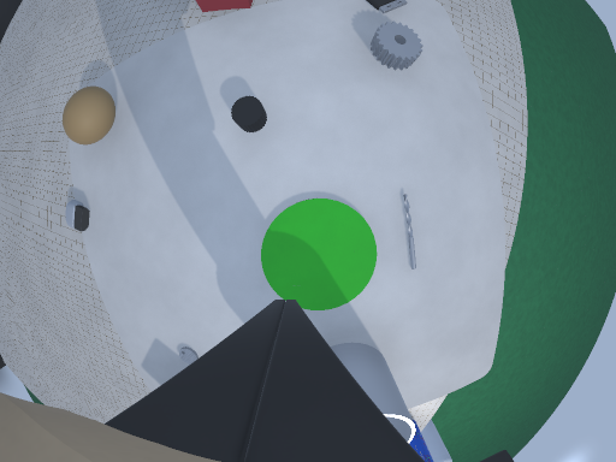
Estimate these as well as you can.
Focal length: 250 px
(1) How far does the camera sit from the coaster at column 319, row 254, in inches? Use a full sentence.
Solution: The camera sees the coaster at column 319, row 254 at a depth of 7.3 in.
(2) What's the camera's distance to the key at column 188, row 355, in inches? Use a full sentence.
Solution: In camera coordinates, the key at column 188, row 355 has a depth of 7.9 in.
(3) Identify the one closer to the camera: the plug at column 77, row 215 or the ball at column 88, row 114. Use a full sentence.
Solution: Measured from the camera, the closer of the plug at column 77, row 215 and the ball at column 88, row 114 is the ball.
